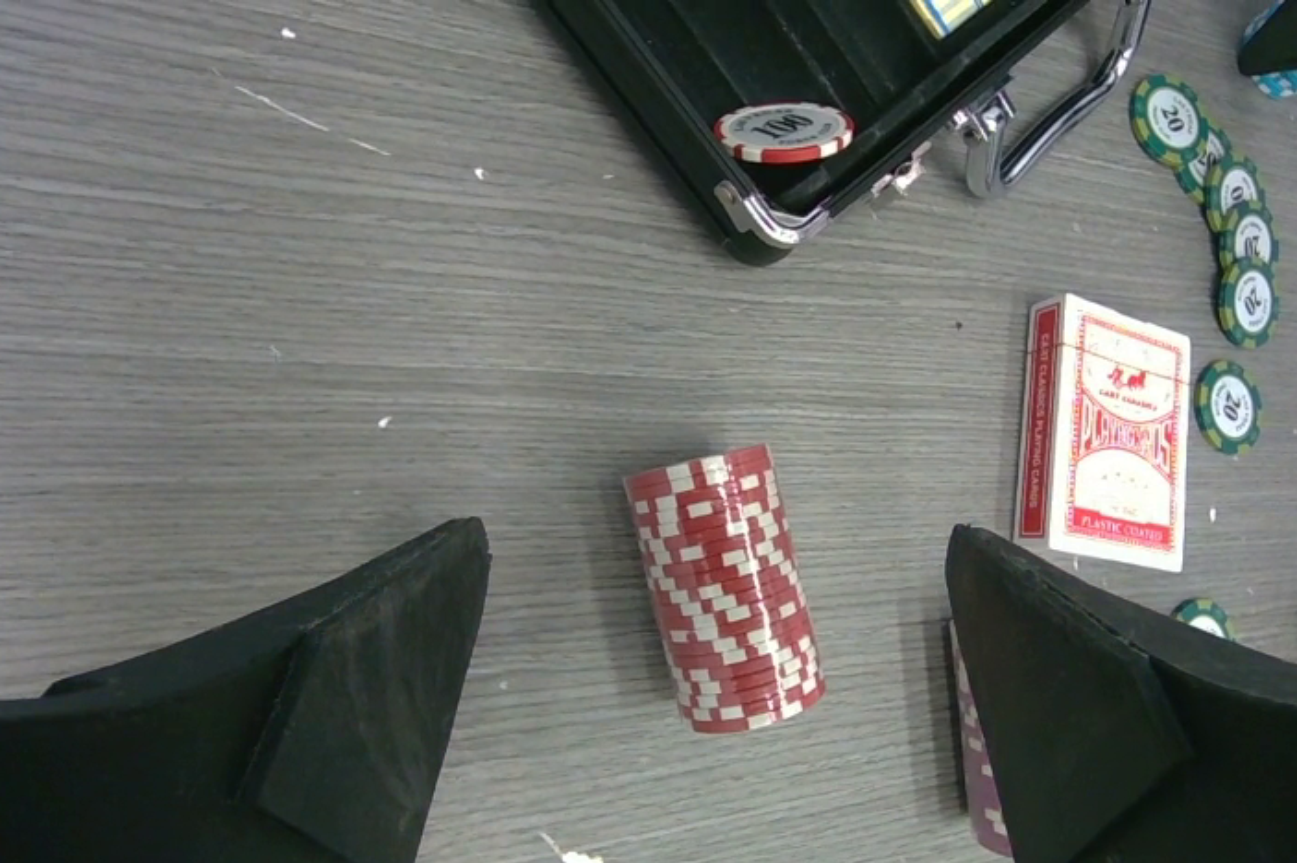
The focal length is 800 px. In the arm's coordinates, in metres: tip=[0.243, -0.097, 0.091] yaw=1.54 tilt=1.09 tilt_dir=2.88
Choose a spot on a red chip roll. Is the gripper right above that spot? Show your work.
Red chip roll: at (709, 517)
Spot straight below the gripper: (599, 553)
Gap right in the image ≈ 0.017 m
Gap up in the image ≈ 0.009 m
Image right, in the arm's axes = (cos(yaw), sin(yaw)) = (cos(1.54), sin(1.54)) = (0.031, 1.000)
Image up, in the arm's axes = (-sin(yaw), cos(yaw)) = (-1.000, 0.031)
Move = gap right × image right + gap up × image up = 0.017 × (0.031, 1.000) + 0.009 × (-1.000, 0.031) = (-0.008, 0.017) m
Target = tip + move = (0.243, -0.097) + (-0.008, 0.017) = (0.235, -0.080) m
Distance to move = √((-0.008)² + 0.017²) = 0.019 m
Lined up (within 0.02 m)? 0.019 < 0.02, so yes
